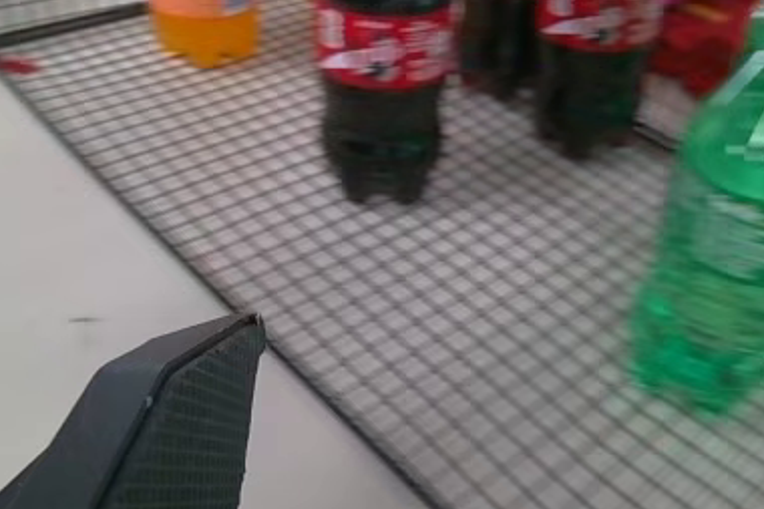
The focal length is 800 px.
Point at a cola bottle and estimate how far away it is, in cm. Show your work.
Location: (383, 17)
Edges: (316, 15), (449, 15)
Size in pixels = 449 - 316 = 133 px
Real size ≈ 5.6 cm
Depth = focal length · real size / size in pixels = 800 · 5.6 / 133 = 33.7 cm
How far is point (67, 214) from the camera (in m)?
0.358
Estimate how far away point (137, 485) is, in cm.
6.6
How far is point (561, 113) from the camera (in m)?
0.417
